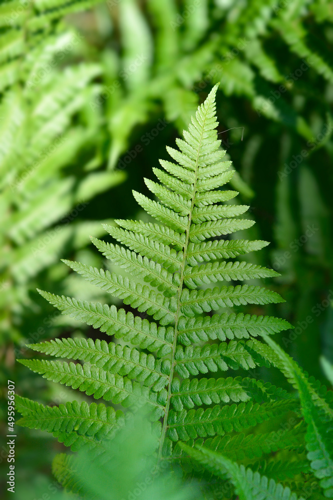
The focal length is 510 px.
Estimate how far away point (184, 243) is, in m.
0.521
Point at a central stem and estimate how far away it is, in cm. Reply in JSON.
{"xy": [178, 301], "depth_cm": 51.6}
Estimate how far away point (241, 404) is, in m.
0.474
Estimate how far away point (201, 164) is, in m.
0.518
